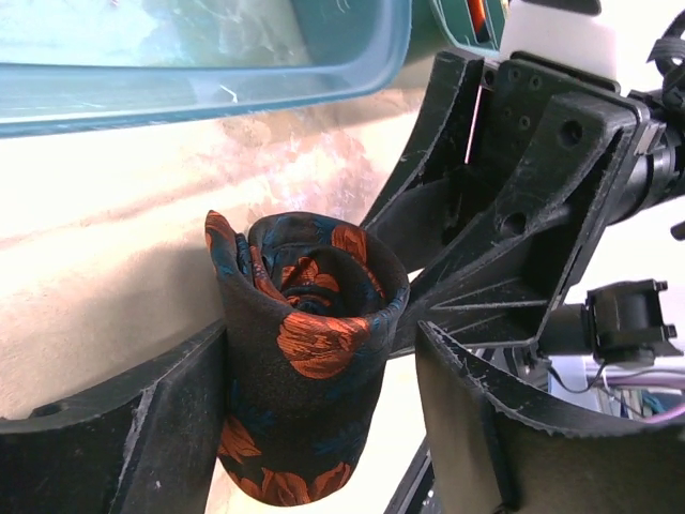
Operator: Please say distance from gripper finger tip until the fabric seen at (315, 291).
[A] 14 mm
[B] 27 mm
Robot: A
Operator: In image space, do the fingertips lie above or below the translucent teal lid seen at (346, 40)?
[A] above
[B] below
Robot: B
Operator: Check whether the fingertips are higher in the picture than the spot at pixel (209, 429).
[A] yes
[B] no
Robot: A
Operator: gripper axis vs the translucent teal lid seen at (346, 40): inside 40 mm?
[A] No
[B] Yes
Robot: A
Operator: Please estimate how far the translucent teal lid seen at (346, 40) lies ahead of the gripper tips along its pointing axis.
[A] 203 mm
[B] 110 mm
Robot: B
